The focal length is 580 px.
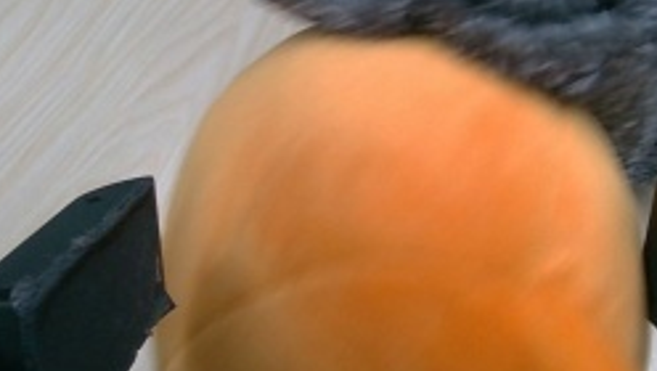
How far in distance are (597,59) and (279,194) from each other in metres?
0.073

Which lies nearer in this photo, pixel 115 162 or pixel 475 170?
pixel 475 170

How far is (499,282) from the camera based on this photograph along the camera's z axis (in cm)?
8.7

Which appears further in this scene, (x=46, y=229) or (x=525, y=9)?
(x=525, y=9)

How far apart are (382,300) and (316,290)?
1.4 centimetres

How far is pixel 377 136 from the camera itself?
0.112 metres

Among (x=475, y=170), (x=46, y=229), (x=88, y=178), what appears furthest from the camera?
(x=88, y=178)

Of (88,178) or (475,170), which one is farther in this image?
(88,178)

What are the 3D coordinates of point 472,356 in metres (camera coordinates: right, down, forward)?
(0.020, 0.024, 0.080)

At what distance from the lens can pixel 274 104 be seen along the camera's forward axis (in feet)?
0.397

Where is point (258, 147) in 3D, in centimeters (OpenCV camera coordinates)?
(-1.4, -0.8, 11.9)

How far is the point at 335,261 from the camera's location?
0.303ft

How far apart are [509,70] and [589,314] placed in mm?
56

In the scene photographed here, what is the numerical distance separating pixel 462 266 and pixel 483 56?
1.96 inches

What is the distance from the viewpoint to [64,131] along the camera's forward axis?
0.265 m

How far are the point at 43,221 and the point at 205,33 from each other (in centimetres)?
12.9

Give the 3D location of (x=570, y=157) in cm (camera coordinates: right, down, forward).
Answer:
(4.8, -0.5, 11.1)

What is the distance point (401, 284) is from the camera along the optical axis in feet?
0.321

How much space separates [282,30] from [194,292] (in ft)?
0.739

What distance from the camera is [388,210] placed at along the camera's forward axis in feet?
0.350

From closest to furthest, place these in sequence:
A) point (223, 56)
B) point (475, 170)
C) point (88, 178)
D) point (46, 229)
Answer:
1. point (46, 229)
2. point (475, 170)
3. point (88, 178)
4. point (223, 56)

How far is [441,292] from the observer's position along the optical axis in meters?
0.089

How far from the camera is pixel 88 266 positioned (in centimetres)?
7.5
